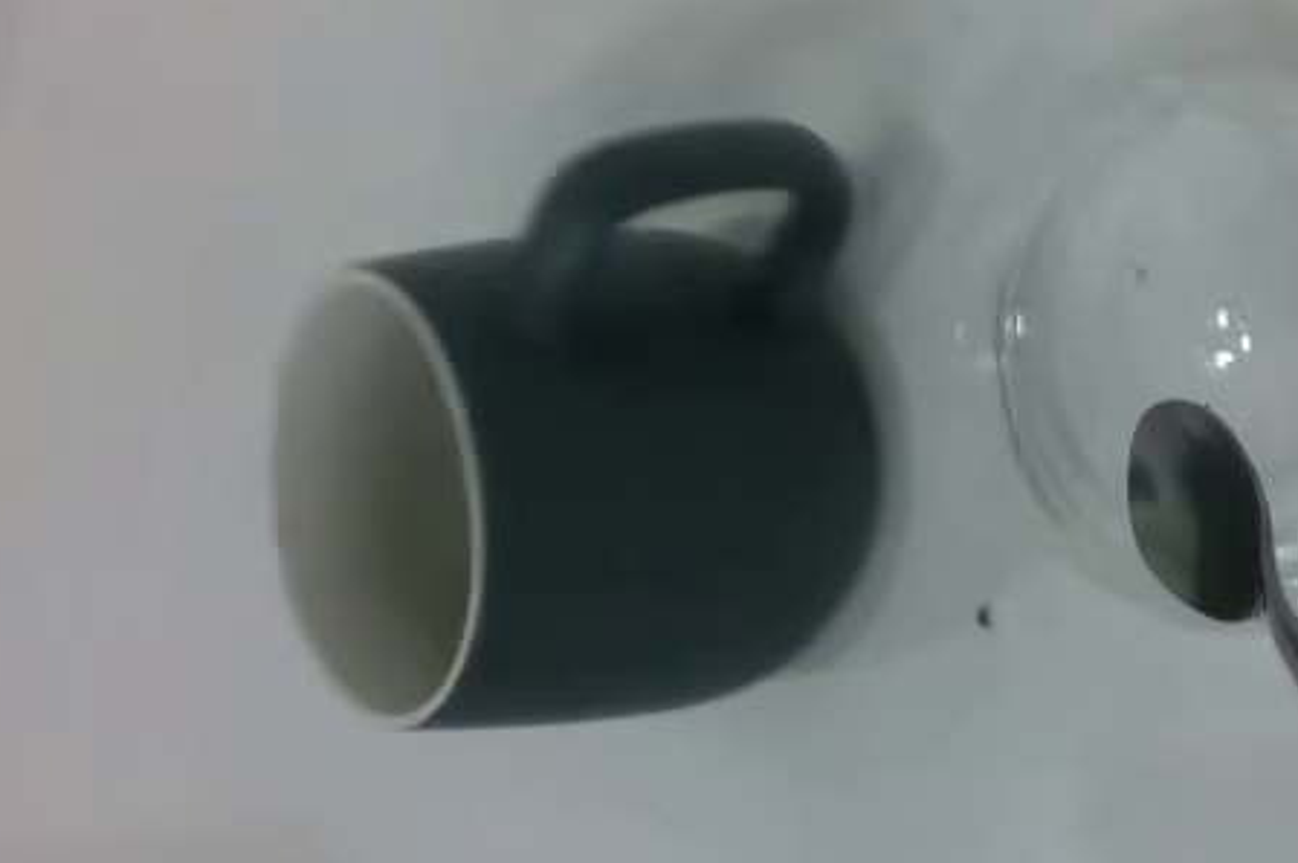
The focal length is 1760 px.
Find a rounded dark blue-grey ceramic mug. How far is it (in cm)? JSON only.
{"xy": [580, 444], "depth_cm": 28.9}
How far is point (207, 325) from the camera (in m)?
0.556
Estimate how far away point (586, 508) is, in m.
0.289
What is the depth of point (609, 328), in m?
0.297
